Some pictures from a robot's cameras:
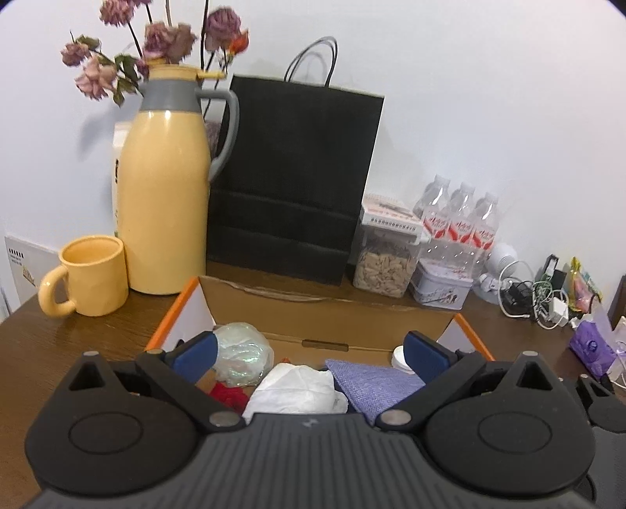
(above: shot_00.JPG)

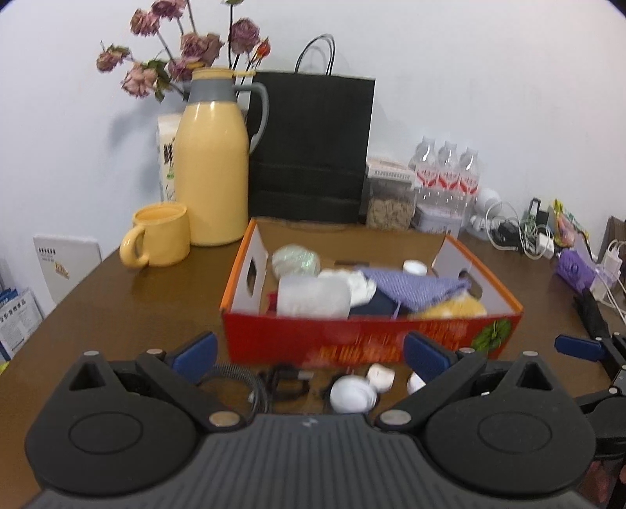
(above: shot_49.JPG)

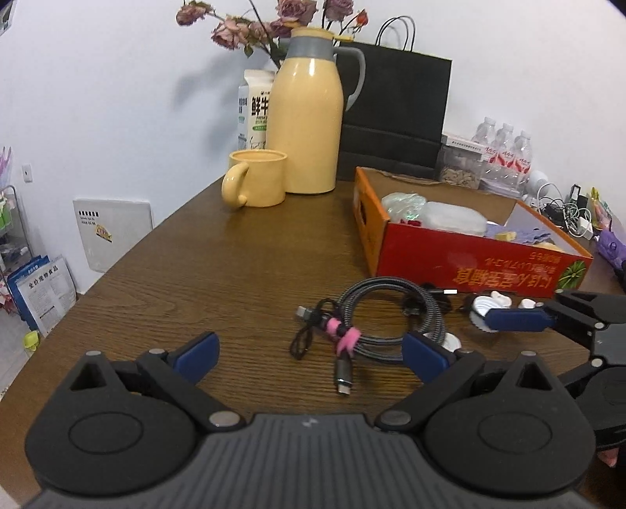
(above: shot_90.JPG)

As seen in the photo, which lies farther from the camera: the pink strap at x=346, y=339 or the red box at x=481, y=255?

the red box

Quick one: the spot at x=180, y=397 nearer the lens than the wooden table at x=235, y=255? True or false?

true

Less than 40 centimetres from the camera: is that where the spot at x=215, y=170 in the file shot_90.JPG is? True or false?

false

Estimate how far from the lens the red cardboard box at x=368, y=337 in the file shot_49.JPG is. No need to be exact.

about 26 centimetres

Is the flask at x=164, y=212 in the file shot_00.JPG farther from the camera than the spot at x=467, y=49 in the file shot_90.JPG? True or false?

false

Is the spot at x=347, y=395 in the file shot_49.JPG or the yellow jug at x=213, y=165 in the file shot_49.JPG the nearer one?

the spot at x=347, y=395 in the file shot_49.JPG

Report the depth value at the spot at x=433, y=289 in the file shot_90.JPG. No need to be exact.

about 27 centimetres

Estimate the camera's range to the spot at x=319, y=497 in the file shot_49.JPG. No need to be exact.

about 4 centimetres

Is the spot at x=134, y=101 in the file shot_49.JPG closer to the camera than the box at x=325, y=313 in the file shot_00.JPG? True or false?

false

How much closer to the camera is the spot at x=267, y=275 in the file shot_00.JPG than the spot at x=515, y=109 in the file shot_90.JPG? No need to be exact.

8 centimetres

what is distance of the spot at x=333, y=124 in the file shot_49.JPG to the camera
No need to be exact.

about 54 centimetres

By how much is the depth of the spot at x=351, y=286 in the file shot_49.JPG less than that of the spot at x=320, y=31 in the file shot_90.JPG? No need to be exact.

5 centimetres

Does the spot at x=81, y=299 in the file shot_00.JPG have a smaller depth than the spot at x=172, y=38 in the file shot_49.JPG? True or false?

true

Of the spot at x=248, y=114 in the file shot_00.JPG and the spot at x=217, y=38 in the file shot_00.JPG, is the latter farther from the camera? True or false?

false

